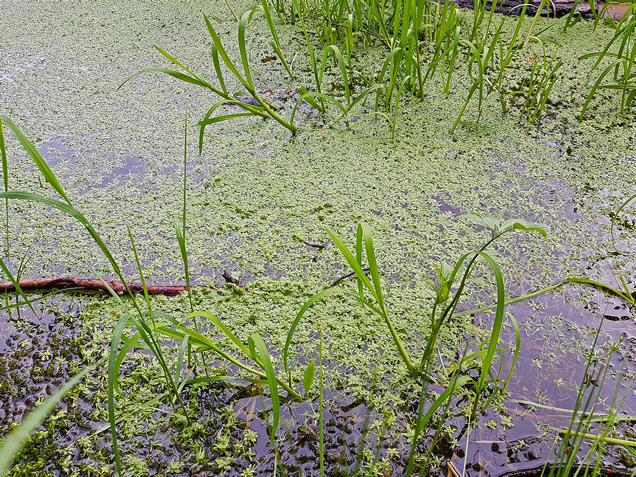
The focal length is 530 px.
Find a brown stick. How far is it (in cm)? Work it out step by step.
Pixel: (346, 277)
Endpoints: (329, 285), (368, 268)
Size in the image = √((368 − 329)² + (285 − 268)²) = 43 px
True size ≈ 4.6 cm
Distance = focal length × true size ÷ size in the image = 530 × 4.6 ÷ 43 = 56.7 cm
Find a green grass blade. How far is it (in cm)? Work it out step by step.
Pixel: (270, 383)
Endpoints: (258, 334), (272, 445)
Size in the image = √((272 − 258)² + (445 − 334)²) = 112 px
True size ≈ 8.8 cm
Distance = focal length × true size ÷ size in the image = 530 × 8.8 ÷ 112 = 41.6 cm
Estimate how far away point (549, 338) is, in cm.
52.2
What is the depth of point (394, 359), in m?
0.51
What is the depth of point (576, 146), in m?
0.76
